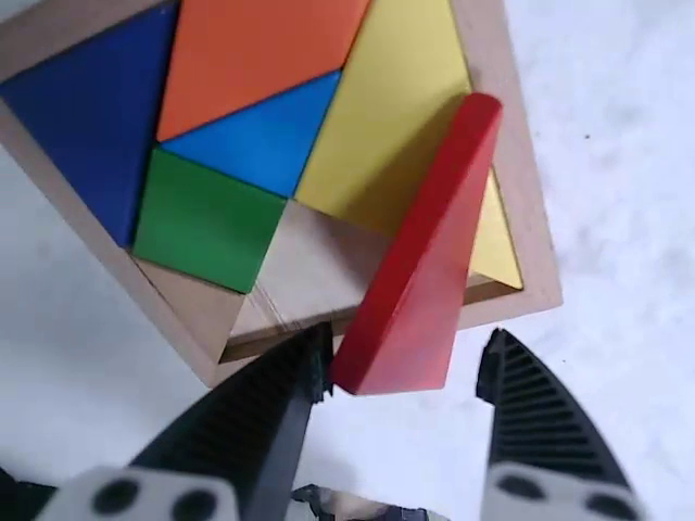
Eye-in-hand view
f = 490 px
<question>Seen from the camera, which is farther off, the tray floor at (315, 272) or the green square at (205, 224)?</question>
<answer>the tray floor</answer>
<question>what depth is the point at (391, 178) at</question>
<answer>11.5 centimeters</answer>
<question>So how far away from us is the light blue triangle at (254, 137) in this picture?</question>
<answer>10.9 centimeters</answer>
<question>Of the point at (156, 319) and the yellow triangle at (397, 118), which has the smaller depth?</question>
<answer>the yellow triangle at (397, 118)</answer>
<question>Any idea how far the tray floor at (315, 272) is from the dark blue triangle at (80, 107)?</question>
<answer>7.1 centimeters</answer>
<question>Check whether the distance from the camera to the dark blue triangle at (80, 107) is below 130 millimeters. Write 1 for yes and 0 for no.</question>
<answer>1</answer>
